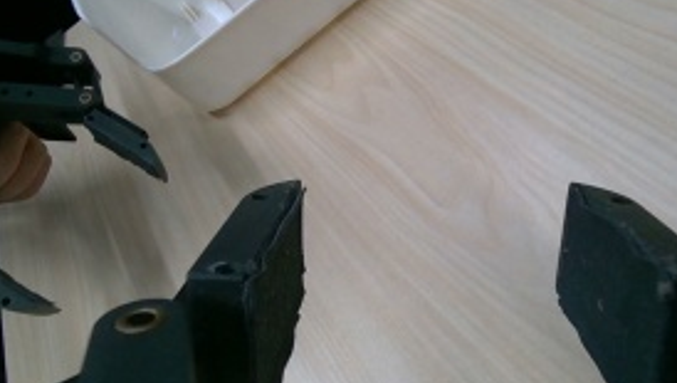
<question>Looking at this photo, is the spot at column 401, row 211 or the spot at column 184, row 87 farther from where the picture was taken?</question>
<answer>the spot at column 184, row 87</answer>
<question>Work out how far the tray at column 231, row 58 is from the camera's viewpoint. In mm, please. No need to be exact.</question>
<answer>313 mm</answer>
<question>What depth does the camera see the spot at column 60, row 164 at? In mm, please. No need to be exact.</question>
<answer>408 mm</answer>
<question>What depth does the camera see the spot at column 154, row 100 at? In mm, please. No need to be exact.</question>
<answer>394 mm</answer>
